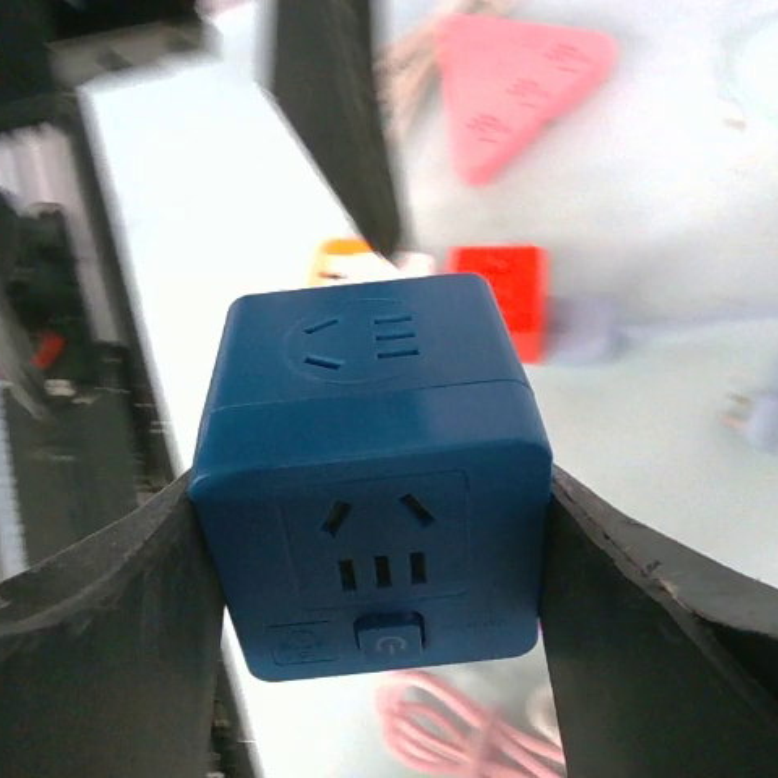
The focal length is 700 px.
Which direction of camera yaw, right or left, would take the pink triangular socket seen at [524, 68] farther from the middle of the image? -> left
Reading the photo row by row from the bottom, which of the pink triangular socket seen at [524, 68] or the blue cube socket adapter seen at [371, 485] would you reach first? -> the blue cube socket adapter
Which side edge of the image does the pink triangular socket seen at [524, 68] manage to be nearer to than the blue cube socket adapter seen at [371, 485], right or left? -> right
Advising a photographer using on-camera flash on two matching objects: which risks being overexposed, the blue cube socket adapter seen at [371, 485] or the pink triangular socket seen at [524, 68]? -> the blue cube socket adapter
